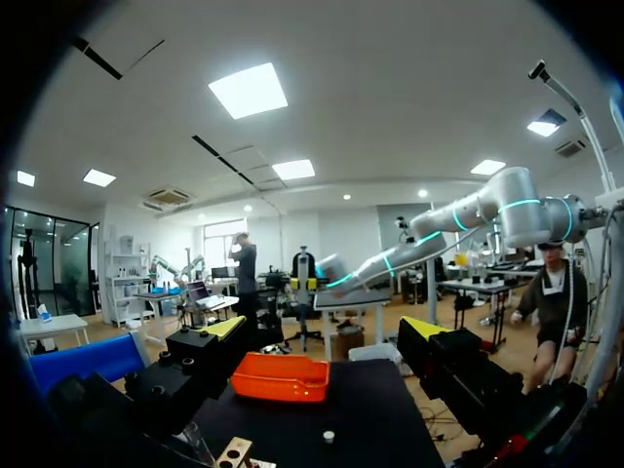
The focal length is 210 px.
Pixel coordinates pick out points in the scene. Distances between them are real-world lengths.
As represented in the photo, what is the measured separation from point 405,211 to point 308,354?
4.555 meters

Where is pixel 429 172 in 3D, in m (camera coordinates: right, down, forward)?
(2.097, -1.410, 3.489)

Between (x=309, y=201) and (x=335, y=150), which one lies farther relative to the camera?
(x=309, y=201)

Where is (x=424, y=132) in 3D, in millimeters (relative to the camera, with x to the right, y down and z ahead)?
(1351, -1480, 2201)

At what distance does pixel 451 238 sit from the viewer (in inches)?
203.82

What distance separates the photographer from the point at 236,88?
1264mm

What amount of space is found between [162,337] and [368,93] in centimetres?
404.4

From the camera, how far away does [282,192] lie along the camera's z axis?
3.926 metres

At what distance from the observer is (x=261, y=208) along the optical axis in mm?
4804

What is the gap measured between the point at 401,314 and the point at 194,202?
4.943 meters

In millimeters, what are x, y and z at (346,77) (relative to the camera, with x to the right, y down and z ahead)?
(214, -1461, 1371)

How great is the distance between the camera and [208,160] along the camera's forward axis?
241.6 cm

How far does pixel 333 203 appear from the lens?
16.554 feet

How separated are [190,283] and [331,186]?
116.88 inches

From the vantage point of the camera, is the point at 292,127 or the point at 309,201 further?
the point at 309,201

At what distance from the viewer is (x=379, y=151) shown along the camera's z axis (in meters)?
2.784

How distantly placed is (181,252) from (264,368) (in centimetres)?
571.5

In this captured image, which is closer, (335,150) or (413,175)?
(335,150)

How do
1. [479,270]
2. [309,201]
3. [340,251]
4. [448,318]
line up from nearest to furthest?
[448,318], [479,270], [309,201], [340,251]

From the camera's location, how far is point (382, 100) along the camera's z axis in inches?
66.36

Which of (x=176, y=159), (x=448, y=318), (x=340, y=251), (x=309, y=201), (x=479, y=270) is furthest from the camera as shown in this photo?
(x=340, y=251)

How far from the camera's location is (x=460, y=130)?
2.001m

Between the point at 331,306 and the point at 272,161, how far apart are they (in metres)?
2.239
